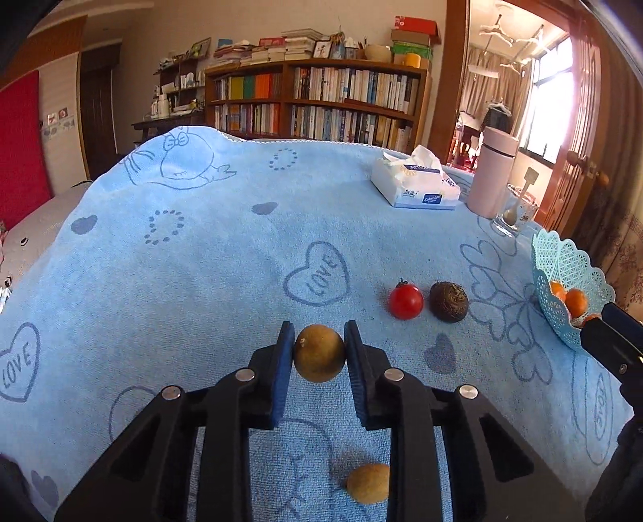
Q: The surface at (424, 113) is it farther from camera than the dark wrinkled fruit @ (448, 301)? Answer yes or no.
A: yes
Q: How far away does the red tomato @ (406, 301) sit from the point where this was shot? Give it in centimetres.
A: roughly 18.5 cm
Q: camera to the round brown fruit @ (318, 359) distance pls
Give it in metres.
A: roughly 0.106 m
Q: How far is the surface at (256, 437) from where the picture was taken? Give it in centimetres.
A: roughly 11.7 cm
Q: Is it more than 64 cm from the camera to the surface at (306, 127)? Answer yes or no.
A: yes
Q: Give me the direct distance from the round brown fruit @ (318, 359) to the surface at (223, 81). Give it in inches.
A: roughly 83.7 in
